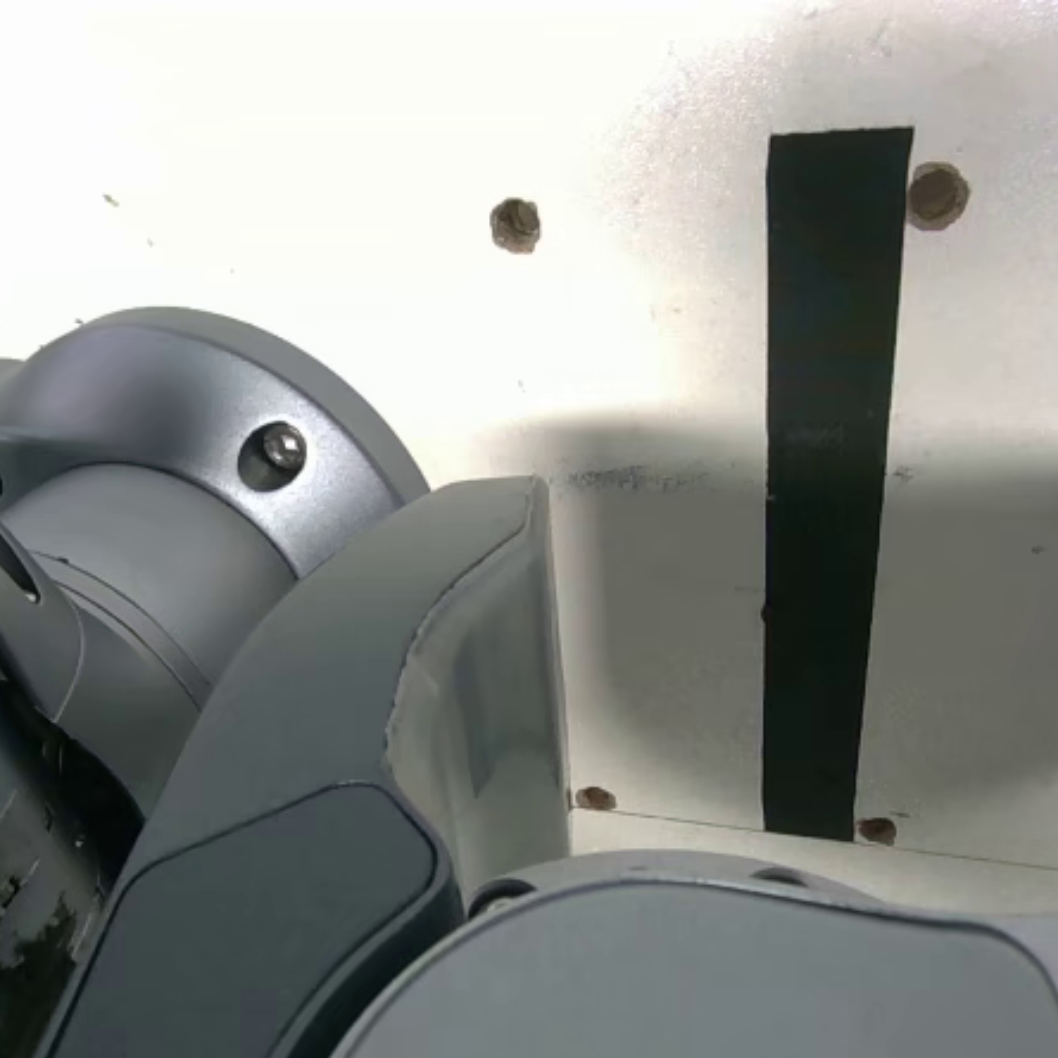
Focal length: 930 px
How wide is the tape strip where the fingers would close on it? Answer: Approximately 0.8 inches.
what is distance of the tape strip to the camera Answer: Approximately 6.5 inches.
